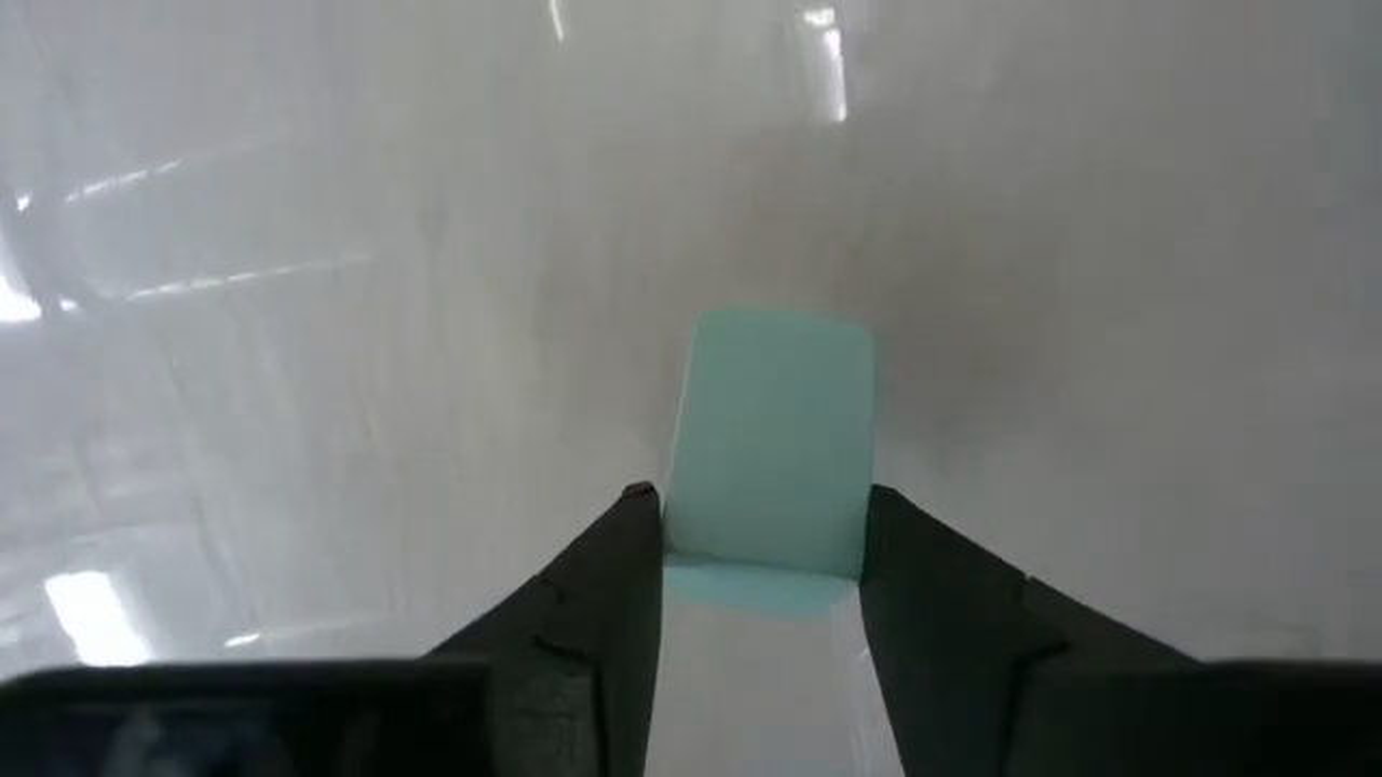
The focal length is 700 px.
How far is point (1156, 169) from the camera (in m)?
0.141
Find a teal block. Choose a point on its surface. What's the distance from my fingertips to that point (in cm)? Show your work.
Where the fingertips would meet: at (762, 517), depth ≈ 11.0 cm
Teal block: at (769, 441), depth ≈ 10.0 cm
Forward = object depth − fingertip depth = 10.0 − 11.0 = -1.0 cm
Right of the fingertips ≈ 0.0 cm
Down from the fingertips ≈ -1.3 cm
Straight-line distance = √(forward² + right² + down²) = √((-1.0)² + 0.0² + (-1.3)²) = 1.6 cm
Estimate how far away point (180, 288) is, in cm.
15.5
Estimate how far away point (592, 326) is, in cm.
15.3
